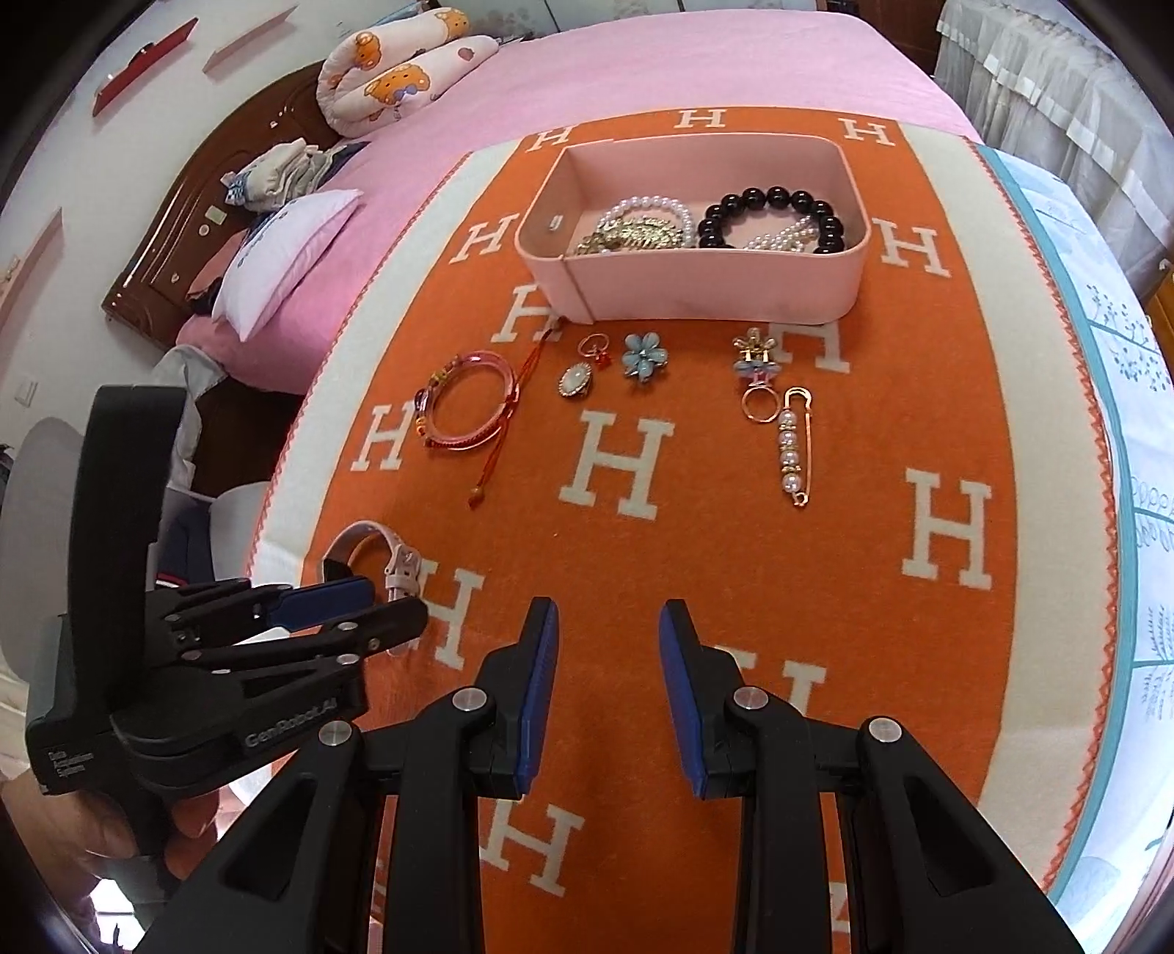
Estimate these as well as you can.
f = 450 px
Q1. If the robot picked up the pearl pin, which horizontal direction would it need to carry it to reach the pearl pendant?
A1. Left.

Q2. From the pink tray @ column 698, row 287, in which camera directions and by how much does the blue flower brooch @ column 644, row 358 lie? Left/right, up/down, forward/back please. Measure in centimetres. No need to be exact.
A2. 2 cm to the left, then 3 cm down, then 1 cm forward.

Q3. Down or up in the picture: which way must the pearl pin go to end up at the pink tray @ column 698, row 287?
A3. Up.

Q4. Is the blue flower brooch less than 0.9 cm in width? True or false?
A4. False.

